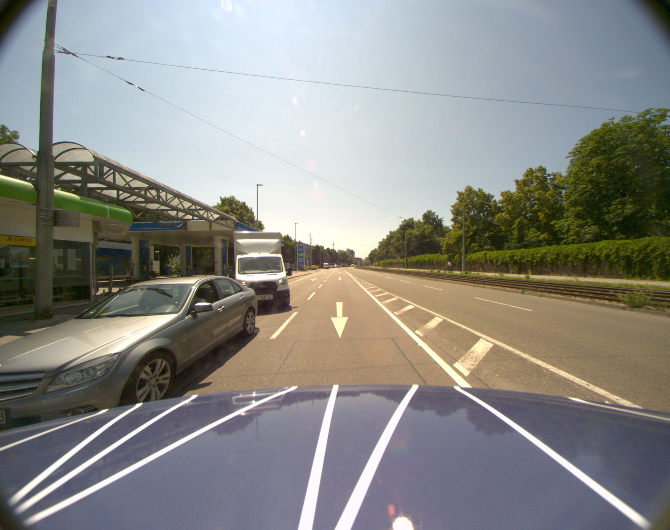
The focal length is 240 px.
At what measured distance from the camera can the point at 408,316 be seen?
735 centimetres

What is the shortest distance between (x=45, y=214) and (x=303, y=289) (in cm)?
1214

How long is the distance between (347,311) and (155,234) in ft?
76.2

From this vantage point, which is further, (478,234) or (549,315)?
(478,234)

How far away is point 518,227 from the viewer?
30.1 metres

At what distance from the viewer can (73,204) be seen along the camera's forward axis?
7.70 meters

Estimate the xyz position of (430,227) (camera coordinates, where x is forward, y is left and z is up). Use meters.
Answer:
(65.17, -26.08, 10.96)

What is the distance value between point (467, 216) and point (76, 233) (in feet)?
155

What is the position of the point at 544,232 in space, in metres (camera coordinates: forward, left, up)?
(34.20, -30.23, 5.06)

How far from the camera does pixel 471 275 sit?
2800cm

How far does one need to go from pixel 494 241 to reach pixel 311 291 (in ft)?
117

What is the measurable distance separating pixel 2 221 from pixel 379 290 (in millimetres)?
14797

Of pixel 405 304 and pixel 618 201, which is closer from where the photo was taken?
pixel 405 304

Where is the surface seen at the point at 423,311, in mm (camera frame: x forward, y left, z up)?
(7976, -2938, -1490)

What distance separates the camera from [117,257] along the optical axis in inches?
1142

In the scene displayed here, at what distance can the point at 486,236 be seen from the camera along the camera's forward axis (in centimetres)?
3806

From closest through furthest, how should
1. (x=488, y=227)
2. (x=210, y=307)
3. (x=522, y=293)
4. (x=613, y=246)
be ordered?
1. (x=210, y=307)
2. (x=522, y=293)
3. (x=613, y=246)
4. (x=488, y=227)

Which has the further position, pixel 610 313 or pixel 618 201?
pixel 618 201

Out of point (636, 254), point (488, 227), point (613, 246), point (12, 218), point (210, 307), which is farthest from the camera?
point (488, 227)

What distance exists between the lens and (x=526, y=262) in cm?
2635

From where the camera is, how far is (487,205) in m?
40.8

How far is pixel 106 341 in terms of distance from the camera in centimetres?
269

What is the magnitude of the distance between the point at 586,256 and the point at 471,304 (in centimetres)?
1930
